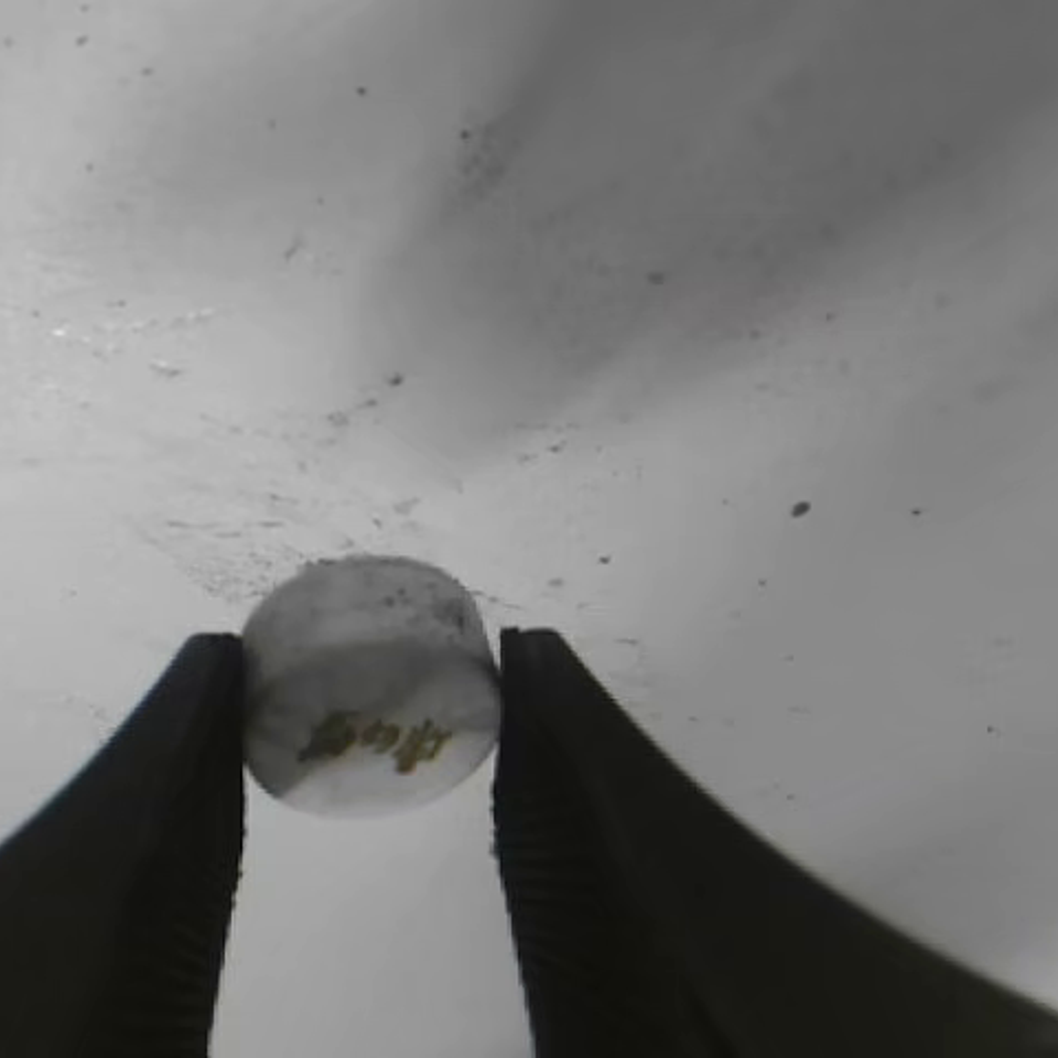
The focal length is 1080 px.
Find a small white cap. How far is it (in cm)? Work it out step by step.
Position in the image: (369, 682)
Endpoints: (370, 556), (375, 814)
Size in pixels = √((375 - 370)² + (814 - 556)²) = 258 px
Actual size ≈ 2.8 cm
Depth = focal length · actual size / size in pixels = 1080 · 2.8 / 258 = 11.7 cm
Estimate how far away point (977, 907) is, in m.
0.211
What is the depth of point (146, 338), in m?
0.157
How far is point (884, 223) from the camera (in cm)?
14.2
